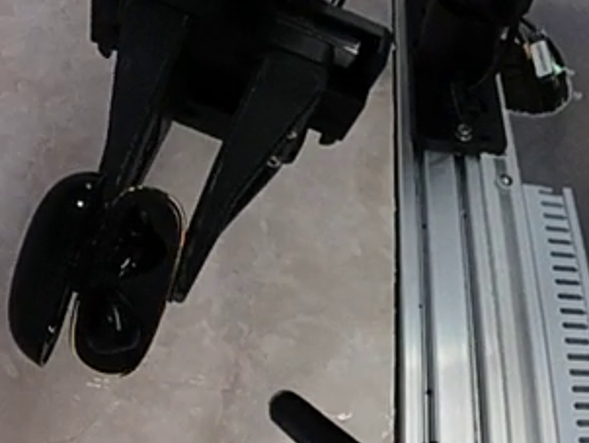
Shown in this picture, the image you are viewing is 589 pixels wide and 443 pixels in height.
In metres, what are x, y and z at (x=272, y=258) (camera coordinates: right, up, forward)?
(-0.013, -0.022, 0.410)

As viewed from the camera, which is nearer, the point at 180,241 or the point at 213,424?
the point at 180,241

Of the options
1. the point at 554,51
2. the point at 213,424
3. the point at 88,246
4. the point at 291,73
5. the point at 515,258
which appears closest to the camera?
the point at 88,246

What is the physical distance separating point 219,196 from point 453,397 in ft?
0.740

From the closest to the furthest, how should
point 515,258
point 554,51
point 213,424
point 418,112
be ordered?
1. point 213,424
2. point 515,258
3. point 418,112
4. point 554,51

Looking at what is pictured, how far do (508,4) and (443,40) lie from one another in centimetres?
6.0

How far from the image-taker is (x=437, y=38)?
0.492 metres

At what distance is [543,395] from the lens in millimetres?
369

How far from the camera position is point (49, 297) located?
0.162 metres

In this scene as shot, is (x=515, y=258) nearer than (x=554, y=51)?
Yes

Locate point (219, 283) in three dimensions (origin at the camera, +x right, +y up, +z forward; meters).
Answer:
(-0.043, -0.036, 0.395)

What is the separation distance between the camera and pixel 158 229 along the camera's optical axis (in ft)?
0.591

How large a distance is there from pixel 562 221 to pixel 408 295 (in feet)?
0.431

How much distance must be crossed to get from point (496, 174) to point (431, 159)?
0.047m

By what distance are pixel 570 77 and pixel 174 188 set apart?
34.8cm

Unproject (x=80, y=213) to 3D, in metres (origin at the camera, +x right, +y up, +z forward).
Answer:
(-0.054, 0.001, 0.168)

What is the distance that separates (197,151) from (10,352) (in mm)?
182

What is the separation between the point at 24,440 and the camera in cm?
32.4

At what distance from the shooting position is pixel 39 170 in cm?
42.8

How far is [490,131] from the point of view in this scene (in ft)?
1.589

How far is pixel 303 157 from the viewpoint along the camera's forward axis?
1.517 ft

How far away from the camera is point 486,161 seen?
1.556 feet

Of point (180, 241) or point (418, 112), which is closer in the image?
point (180, 241)
